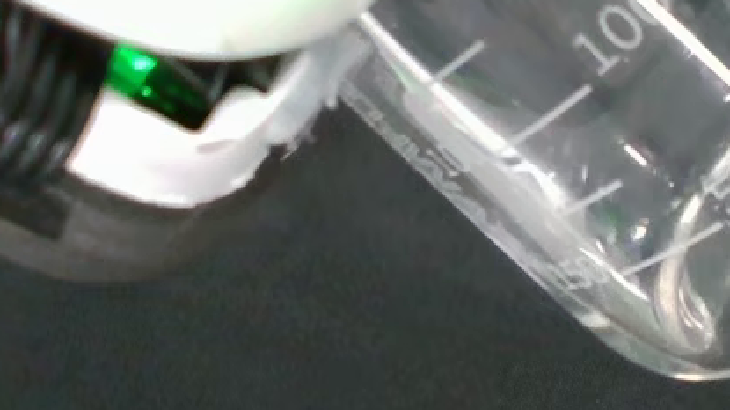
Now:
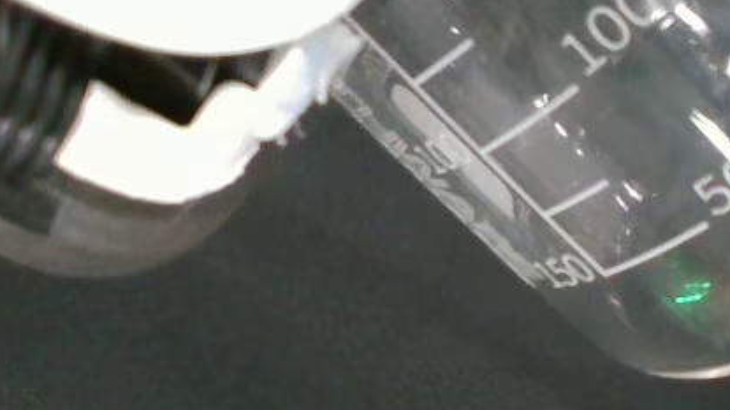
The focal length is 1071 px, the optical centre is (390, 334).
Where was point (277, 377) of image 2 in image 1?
out of view
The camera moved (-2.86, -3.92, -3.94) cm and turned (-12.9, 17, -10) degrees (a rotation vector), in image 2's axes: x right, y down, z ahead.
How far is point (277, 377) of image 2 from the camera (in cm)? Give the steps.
In image 1: out of view, so can't triangulate
Estimated depth ≈ 25.8 cm
